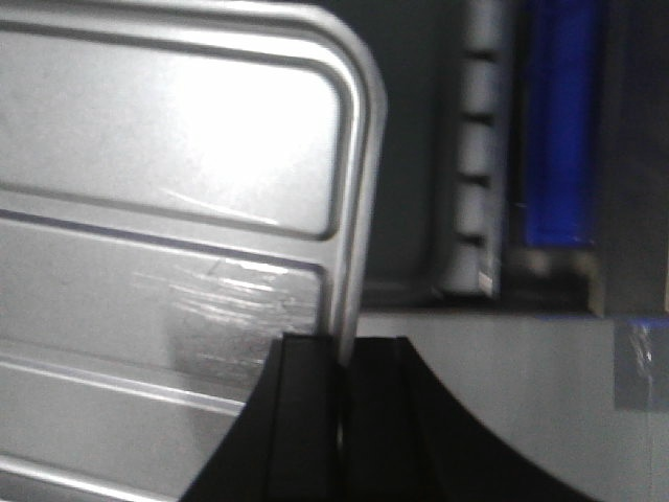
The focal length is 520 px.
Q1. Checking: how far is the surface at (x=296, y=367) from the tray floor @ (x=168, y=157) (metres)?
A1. Roughly 0.056 m

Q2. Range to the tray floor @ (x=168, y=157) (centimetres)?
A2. Roughly 11.8 cm

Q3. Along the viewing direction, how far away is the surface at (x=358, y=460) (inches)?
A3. Roughly 2.9 in

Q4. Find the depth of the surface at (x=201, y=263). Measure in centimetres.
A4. Roughly 12.1 cm

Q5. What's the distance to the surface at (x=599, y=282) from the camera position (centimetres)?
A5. Roughly 26.8 cm

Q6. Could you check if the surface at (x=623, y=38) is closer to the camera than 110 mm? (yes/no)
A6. No

